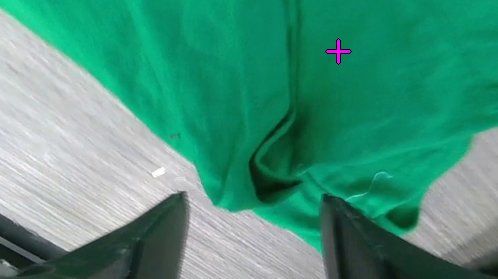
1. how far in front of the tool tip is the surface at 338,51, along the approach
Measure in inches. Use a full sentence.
To be level with the surface at 338,51, the gripper must still advance 1.9 in.
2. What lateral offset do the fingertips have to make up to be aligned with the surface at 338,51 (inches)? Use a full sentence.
The lateral move that lines the hand up with the surface at 338,51 is 1.3 in right.
